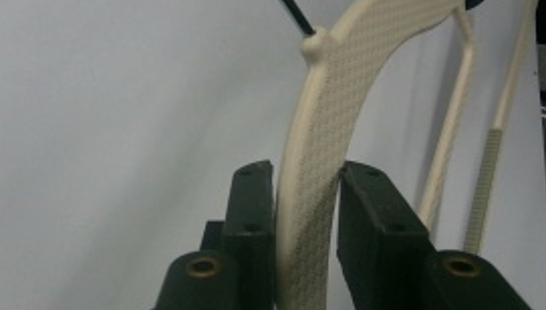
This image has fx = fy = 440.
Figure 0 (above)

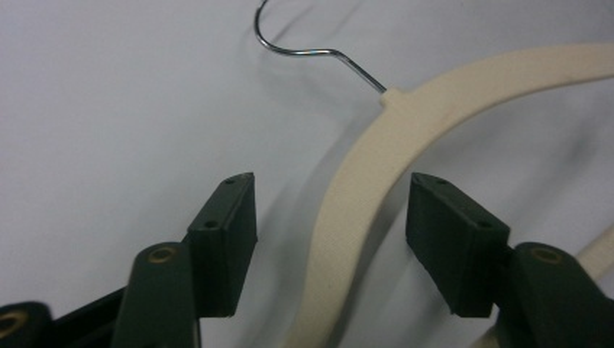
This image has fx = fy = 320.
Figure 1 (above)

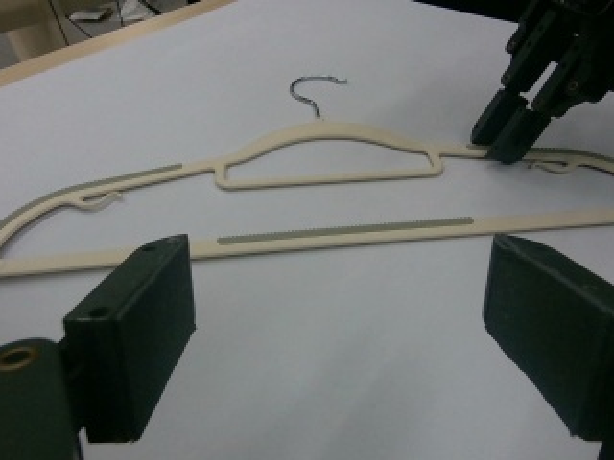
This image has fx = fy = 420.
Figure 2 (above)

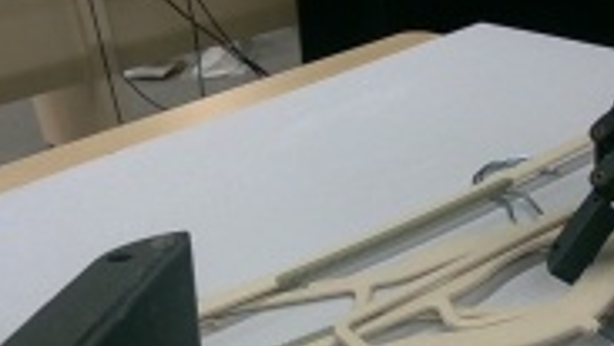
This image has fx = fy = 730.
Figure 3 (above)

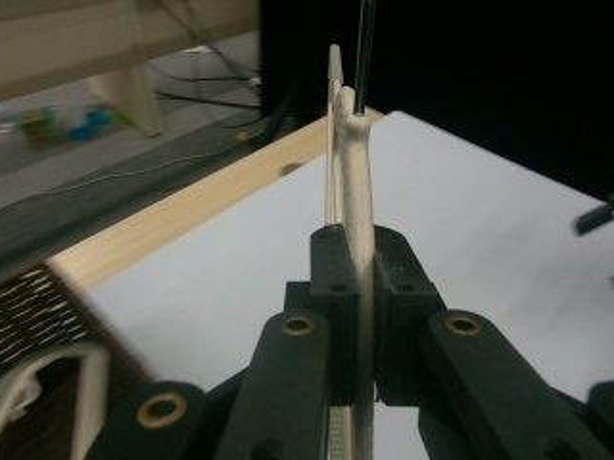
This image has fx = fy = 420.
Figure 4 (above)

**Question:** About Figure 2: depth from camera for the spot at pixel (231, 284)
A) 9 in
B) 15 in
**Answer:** A

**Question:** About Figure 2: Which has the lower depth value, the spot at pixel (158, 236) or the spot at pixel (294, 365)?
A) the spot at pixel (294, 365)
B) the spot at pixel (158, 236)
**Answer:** A

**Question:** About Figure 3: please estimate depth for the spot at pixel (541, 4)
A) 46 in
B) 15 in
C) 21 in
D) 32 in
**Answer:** A

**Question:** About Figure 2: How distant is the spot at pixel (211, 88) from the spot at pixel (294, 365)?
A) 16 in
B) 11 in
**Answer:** B

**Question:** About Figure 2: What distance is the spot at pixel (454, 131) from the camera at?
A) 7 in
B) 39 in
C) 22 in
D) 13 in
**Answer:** D

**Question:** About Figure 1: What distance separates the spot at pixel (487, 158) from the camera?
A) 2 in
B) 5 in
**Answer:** B

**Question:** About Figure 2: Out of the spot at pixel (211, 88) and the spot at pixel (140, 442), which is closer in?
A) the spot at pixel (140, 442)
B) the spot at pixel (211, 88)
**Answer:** A

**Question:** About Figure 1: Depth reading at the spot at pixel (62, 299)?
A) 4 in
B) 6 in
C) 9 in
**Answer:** A

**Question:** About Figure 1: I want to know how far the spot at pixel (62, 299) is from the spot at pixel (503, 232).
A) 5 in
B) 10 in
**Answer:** A

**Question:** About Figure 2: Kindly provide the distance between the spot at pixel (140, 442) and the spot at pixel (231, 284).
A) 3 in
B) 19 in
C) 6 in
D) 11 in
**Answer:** A

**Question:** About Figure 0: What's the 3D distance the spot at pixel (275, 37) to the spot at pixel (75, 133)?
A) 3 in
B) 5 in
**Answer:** B

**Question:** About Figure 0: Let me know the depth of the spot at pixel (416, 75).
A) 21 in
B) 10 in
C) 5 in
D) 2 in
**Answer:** B

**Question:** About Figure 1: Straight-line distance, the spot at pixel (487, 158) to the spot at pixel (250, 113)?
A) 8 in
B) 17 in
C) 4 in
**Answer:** C

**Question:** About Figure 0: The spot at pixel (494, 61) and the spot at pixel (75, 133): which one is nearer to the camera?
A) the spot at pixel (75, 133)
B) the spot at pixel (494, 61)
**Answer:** A

